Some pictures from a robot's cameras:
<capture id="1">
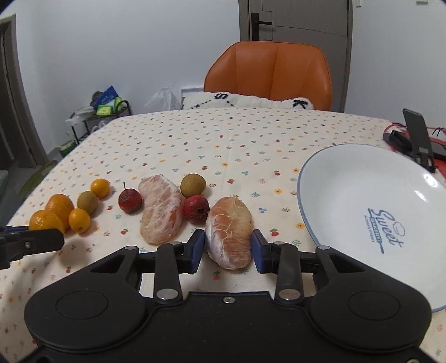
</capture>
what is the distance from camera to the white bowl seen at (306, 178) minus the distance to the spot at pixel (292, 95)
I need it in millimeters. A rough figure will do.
approximately -482 mm
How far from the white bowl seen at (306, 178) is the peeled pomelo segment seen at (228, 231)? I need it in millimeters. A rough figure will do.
approximately 90 mm
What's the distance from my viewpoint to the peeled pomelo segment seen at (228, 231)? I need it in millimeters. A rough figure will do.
approximately 126 mm
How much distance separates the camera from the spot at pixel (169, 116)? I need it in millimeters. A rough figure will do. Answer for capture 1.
approximately 419 mm
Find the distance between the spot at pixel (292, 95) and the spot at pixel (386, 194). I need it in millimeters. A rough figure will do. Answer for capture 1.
approximately 569 mm
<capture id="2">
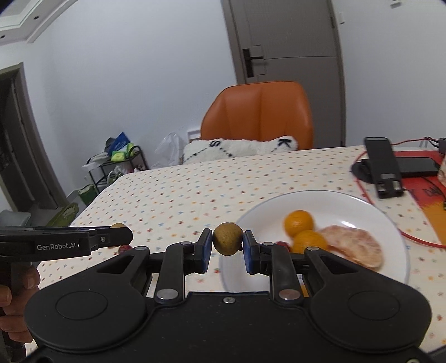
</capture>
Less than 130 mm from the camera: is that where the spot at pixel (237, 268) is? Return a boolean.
false
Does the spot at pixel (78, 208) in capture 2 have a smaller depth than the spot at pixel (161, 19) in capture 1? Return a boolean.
false
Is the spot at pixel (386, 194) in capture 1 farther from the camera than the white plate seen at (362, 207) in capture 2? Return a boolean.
false
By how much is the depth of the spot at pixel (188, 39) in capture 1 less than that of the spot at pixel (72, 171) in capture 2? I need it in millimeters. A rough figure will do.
840 mm
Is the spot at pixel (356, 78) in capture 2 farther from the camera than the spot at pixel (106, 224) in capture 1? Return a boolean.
true
